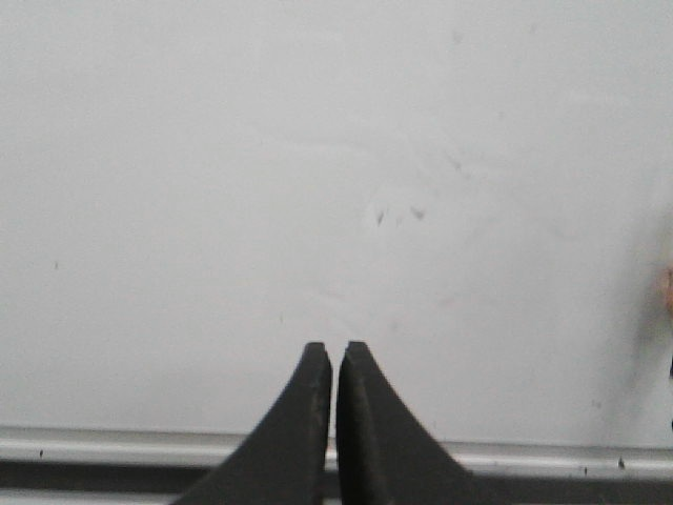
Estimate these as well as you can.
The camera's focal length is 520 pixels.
Between the point at (649,321) and the point at (389,132), the one more in the foreground is the point at (389,132).
Between the point at (236,410) and the point at (146,44), the one more in the foreground is the point at (146,44).
The actual distance between the point at (464,63) and the point at (146,44) is close to 0.125 m.
From the viewpoint of this photo, the point at (464,63) is 0.210 m away.
The distance between the lens and the point at (633,74) is 0.215 m.
